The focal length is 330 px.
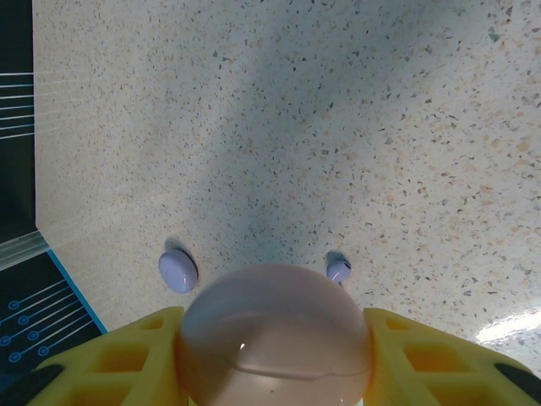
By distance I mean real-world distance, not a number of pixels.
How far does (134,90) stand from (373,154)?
9.07 inches

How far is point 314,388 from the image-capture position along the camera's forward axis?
0.247ft

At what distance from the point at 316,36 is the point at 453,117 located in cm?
8.5

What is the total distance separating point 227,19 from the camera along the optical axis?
214mm

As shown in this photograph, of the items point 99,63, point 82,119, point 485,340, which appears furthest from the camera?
point 82,119

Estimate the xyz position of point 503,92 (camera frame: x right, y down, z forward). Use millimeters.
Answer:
(100, -49, 142)

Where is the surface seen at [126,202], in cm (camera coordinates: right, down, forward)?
(-17.3, -0.5, 39.2)

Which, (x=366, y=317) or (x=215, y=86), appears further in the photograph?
(x=215, y=86)

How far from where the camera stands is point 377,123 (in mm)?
179

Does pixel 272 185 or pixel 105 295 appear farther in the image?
pixel 105 295

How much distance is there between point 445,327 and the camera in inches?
7.78

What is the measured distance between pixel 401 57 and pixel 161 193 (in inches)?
10.14

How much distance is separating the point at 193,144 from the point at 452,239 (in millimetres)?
206

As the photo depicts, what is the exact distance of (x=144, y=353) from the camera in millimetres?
71

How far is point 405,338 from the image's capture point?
7.5 centimetres

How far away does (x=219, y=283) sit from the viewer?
8.3 centimetres

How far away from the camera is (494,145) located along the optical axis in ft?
0.494

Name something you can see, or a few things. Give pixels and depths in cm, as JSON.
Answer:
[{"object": "pale pink charging case", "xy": [275, 338], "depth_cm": 7.4}]
